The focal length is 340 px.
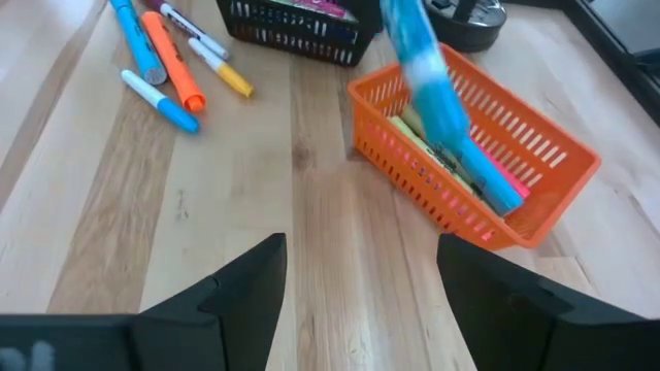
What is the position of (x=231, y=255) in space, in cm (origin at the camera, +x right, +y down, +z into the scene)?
(-6.3, 4.3, 21.0)

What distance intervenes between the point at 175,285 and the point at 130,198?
0.070 m

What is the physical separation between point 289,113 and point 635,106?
0.394 meters

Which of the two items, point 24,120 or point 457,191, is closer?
point 457,191

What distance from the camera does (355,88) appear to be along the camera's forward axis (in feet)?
0.755

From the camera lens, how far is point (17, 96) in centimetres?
24.7

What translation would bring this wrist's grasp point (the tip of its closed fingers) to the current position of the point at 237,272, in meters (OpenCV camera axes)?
(-0.032, 0.001, -0.033)

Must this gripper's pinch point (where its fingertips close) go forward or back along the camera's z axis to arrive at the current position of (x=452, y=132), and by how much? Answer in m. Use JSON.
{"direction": "forward", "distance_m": 0.019}

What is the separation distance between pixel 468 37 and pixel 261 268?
1.256ft

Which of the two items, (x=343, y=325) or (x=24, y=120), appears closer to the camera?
(x=343, y=325)

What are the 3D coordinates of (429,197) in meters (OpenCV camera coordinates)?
(0.067, 0.007, 0.230)

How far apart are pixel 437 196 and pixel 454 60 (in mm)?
126

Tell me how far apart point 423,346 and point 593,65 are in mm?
425

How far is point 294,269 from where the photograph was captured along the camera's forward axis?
8.32 inches

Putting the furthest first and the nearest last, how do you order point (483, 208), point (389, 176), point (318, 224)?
1. point (389, 176)
2. point (318, 224)
3. point (483, 208)

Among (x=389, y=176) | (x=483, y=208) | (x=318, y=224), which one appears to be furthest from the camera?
(x=389, y=176)

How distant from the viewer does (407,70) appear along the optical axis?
5.42 inches

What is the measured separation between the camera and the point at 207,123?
0.263 meters

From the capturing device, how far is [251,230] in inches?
8.70

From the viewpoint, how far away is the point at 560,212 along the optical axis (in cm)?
19.8

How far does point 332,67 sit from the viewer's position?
1.069 ft

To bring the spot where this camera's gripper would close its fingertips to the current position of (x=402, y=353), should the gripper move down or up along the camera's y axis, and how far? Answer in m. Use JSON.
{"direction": "down", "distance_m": 0.079}

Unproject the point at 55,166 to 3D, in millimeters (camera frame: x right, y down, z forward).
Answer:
(-186, -14, 222)

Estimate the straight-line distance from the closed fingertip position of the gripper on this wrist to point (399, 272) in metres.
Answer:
0.124

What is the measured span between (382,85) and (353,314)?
16.5cm

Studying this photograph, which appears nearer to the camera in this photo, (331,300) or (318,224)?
(331,300)

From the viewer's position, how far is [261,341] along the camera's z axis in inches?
3.16
